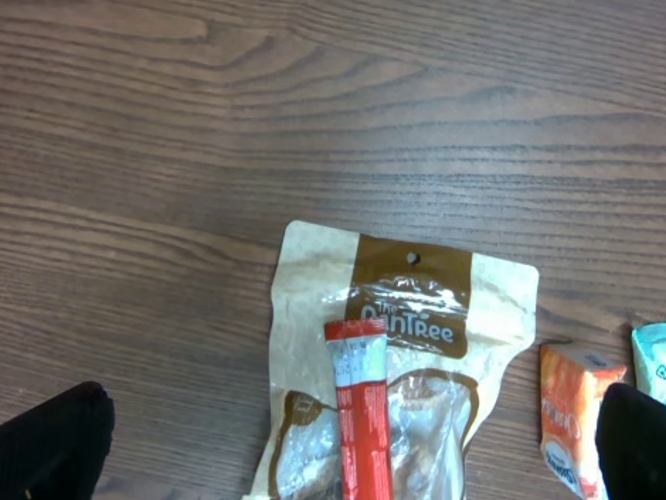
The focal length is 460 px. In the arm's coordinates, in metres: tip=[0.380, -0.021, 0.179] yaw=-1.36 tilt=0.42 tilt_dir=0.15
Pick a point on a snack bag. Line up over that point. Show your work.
Snack bag: at (452, 296)
Where the gripper would land: (339, 296)
Gap right in the picture: about 0.065 m
Gap up in the picture: about -0.001 m
Picture right, in the arm's axes = (cos(yaw), sin(yaw)) = (cos(-1.36), sin(-1.36)) = (0.209, -0.978)
Picture up, in the arm's axes = (-sin(yaw), cos(yaw)) = (0.978, 0.209)
Move = gap right * picture right + gap up * picture up = 0.065 * (0.209, -0.978) + (-0.001) * (0.978, 0.209) = (0.013, -0.064) m
Target = tip + move = (0.380, -0.021) + (0.013, -0.064) = (0.393, -0.085) m
Distance to move = sqrt(0.013^2 + (-0.064)^2) = 0.065 m
Lined up to begin with (within 0.02 m)? 0.065 >= 0.02, so no
